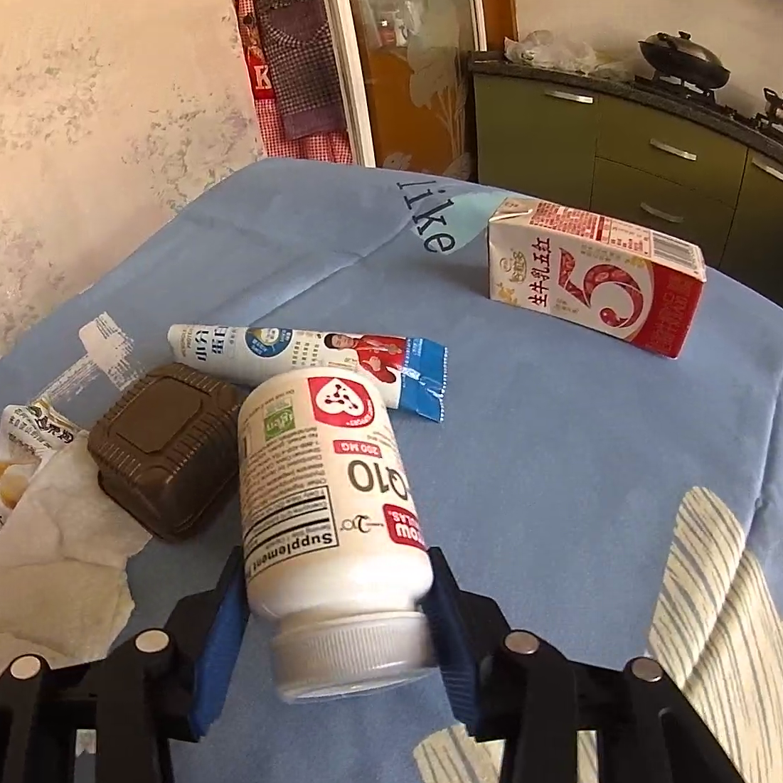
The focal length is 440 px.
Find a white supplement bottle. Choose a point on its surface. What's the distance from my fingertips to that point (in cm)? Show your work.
Where the fingertips would meet: at (338, 572), depth ≈ 12.9 cm
White supplement bottle: at (326, 513), depth ≈ 9.9 cm
Forward = object depth − fingertip depth = 9.9 − 12.9 = -3.0 cm
Right of the fingertips ≈ -0.3 cm
Down from the fingertips ≈ -2.3 cm
Distance = √(forward² + right² + down²) = √((-3.0)² + (-0.3)² + (-2.3)²) = 3.8 cm
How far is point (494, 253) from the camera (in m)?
0.205
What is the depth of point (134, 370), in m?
0.249
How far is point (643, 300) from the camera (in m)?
0.166
